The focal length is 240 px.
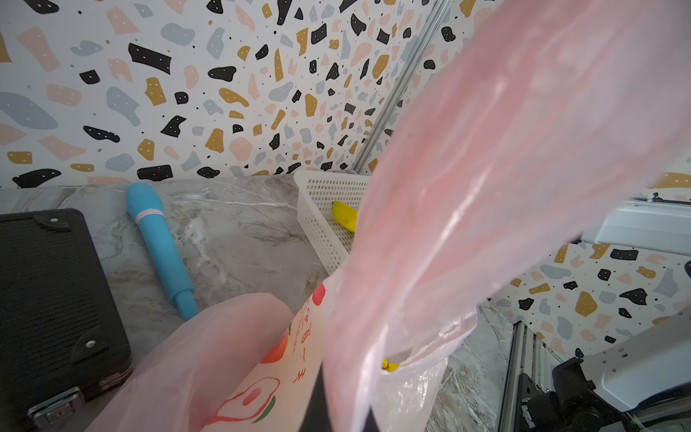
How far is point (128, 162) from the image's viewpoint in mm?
423

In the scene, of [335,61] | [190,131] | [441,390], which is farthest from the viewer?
[335,61]

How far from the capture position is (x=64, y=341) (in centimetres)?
21.2

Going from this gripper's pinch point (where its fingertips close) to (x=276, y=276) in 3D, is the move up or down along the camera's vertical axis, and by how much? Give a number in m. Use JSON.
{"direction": "down", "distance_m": 0.037}

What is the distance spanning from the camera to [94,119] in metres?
0.36

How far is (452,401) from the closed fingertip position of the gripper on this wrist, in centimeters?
46.2

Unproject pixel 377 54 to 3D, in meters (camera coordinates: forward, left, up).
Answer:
(0.666, -0.099, 0.439)

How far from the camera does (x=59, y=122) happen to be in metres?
0.33

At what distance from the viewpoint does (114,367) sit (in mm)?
221

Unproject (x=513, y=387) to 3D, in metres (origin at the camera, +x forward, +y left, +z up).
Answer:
(0.529, -0.377, -0.332)

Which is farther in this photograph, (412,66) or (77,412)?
(412,66)

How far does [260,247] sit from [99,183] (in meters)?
0.28

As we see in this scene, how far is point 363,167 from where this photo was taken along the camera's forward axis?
3.145 feet

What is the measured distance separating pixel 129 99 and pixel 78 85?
5.4 centimetres

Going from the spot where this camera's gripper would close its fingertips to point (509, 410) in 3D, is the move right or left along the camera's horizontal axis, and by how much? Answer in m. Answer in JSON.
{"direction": "right", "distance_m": 0.333}

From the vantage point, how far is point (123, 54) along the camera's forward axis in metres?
0.34

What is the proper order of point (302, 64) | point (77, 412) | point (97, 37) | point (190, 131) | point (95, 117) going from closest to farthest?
point (77, 412) → point (97, 37) → point (95, 117) → point (190, 131) → point (302, 64)

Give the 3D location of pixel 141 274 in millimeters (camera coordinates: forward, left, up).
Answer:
(333, 275, -64)

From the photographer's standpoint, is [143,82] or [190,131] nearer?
[143,82]

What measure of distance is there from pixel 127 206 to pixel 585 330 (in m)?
1.08

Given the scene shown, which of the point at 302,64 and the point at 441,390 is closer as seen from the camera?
the point at 441,390

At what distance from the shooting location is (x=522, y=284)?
28.49 inches

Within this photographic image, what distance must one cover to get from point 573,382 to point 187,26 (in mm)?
823

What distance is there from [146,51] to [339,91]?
0.43 meters

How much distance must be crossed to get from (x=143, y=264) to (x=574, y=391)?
2.316 feet

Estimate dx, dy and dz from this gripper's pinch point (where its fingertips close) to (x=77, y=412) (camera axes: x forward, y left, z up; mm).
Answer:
(130, 247, -113)

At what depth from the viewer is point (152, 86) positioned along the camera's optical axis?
37.9cm
